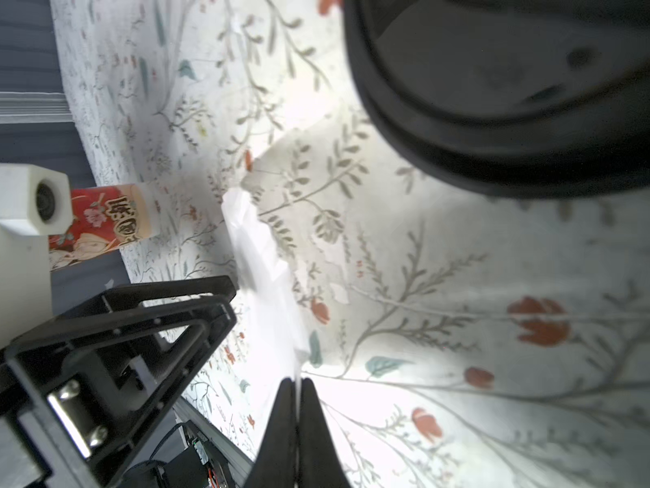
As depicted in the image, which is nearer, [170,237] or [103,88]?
[170,237]

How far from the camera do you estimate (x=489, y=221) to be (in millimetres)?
77

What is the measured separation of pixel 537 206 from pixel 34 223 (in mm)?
188

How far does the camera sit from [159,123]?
232 mm

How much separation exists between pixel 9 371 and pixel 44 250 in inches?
2.27

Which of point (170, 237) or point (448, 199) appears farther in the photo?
point (170, 237)

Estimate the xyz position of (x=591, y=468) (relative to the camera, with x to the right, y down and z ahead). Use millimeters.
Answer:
(67, 53, 77)

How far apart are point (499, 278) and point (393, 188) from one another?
0.039m

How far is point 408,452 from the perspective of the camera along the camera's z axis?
12.0 centimetres

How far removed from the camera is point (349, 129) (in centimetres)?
10.0

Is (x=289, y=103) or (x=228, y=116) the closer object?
(x=289, y=103)

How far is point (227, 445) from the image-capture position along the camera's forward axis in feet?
1.164

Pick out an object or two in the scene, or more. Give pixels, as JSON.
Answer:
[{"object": "leak-proof paper", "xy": [264, 274]}]

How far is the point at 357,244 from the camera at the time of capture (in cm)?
11.0

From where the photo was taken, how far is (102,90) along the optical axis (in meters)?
0.352

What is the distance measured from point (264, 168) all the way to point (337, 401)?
0.121m

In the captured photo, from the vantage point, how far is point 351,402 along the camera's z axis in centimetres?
14.0

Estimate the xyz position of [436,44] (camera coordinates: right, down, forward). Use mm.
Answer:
(23, -39, 59)
